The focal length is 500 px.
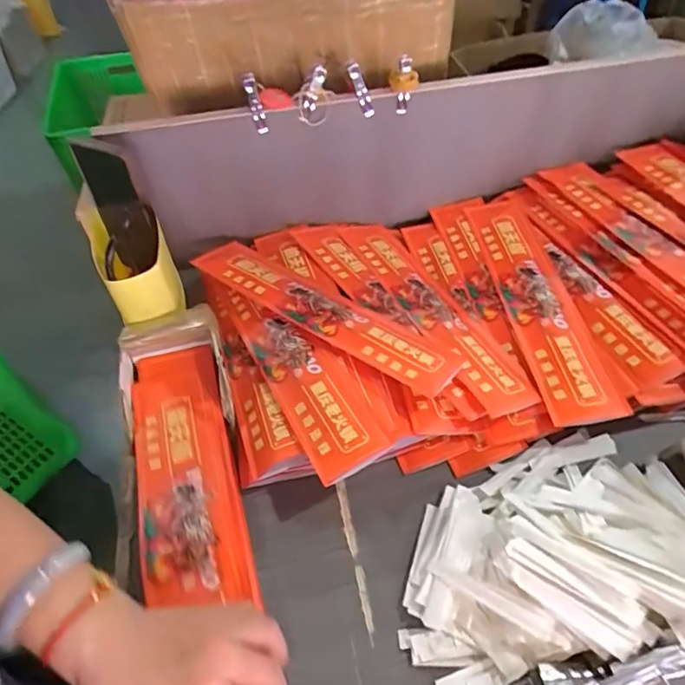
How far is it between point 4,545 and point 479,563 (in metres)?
0.344

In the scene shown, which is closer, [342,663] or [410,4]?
[342,663]

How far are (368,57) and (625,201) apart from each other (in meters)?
0.366

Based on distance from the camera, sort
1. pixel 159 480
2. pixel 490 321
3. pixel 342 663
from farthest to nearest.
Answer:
1. pixel 490 321
2. pixel 159 480
3. pixel 342 663

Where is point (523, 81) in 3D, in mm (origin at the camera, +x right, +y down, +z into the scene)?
(212, -306, 585)

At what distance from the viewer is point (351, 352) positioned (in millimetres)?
511

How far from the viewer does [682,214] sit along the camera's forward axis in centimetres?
57.1

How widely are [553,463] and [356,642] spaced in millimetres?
242

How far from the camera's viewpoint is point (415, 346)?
0.513 metres

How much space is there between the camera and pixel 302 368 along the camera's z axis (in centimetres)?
50.8

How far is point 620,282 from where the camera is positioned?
549 mm

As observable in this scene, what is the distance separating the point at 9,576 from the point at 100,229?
1.491 ft

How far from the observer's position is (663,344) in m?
0.498

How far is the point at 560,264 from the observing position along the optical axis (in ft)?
1.945

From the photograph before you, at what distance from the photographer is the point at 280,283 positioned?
58.5cm

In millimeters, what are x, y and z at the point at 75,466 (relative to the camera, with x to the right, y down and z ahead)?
(-663, 307, 1240)

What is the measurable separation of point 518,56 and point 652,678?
964 millimetres

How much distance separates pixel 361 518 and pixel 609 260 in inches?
15.70

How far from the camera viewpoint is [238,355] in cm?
55.8

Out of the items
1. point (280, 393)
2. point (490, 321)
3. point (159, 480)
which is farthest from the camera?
point (490, 321)

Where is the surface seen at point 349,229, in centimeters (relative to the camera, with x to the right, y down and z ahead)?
(0.9, -15.1, 66.5)

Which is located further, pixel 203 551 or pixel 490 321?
pixel 490 321

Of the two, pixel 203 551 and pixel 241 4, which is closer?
pixel 203 551
